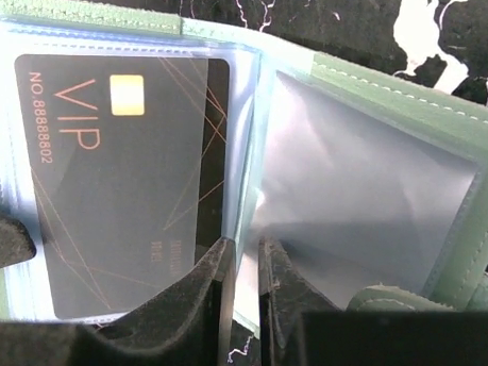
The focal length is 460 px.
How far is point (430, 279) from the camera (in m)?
0.119
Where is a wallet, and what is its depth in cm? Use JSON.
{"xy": [366, 167], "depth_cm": 11.9}
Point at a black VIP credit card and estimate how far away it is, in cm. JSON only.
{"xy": [125, 114], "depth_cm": 12.3}
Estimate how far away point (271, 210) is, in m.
0.140
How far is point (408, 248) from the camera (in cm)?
11.9
